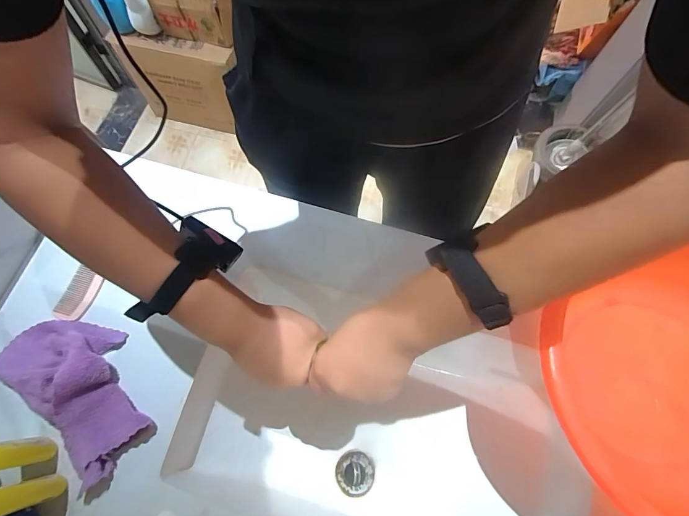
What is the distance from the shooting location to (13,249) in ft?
1.74

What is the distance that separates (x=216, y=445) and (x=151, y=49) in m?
1.39

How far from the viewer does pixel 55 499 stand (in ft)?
1.45

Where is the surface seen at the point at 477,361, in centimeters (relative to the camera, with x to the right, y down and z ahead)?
(20.5, 16.3, 58.8)

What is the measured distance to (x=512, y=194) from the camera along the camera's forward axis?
1.47 metres

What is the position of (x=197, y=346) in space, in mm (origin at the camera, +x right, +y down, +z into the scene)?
(-216, 130, 515)

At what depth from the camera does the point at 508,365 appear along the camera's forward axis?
0.57 metres

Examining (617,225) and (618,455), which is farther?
(618,455)

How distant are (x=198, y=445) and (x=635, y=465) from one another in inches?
22.95

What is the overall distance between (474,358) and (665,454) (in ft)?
0.78

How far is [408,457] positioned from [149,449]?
396 millimetres

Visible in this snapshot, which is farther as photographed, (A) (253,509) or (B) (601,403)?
(B) (601,403)

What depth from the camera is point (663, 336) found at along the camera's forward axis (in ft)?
1.78

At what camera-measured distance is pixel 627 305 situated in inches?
22.32

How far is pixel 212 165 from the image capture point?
1.61 metres

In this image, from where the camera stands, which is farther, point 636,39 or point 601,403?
point 636,39

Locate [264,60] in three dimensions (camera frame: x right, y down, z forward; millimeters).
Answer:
(-95, -227, 427)

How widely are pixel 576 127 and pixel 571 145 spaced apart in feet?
0.34

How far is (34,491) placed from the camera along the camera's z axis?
40.4cm

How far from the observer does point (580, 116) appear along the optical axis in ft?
4.82

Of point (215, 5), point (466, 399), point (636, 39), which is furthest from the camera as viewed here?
point (636, 39)

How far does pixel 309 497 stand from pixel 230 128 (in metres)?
1.38

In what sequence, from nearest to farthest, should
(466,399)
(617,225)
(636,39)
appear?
(617,225) → (466,399) → (636,39)
